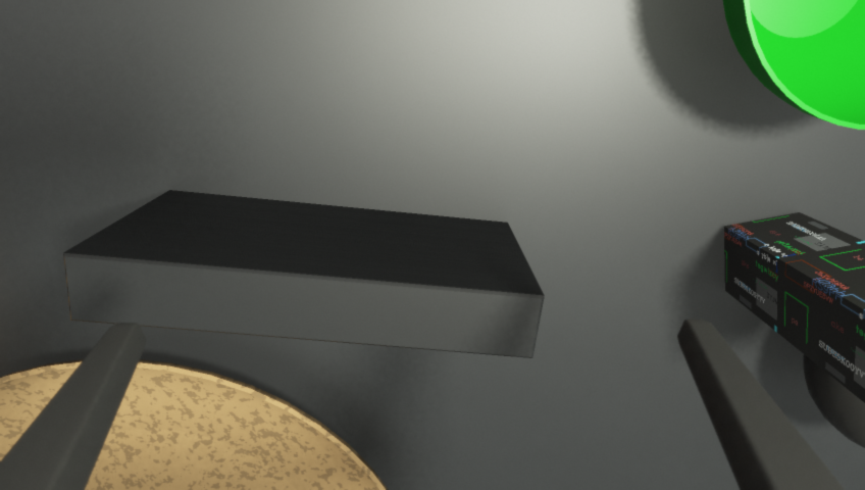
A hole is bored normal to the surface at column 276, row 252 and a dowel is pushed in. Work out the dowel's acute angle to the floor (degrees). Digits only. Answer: 0
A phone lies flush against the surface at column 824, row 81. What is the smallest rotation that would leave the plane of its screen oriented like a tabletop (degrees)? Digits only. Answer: 56
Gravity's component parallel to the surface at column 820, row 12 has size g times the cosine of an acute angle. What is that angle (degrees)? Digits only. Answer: 90
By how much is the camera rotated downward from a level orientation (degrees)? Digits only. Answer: 71
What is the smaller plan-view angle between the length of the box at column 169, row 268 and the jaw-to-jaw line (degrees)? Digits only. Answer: 6
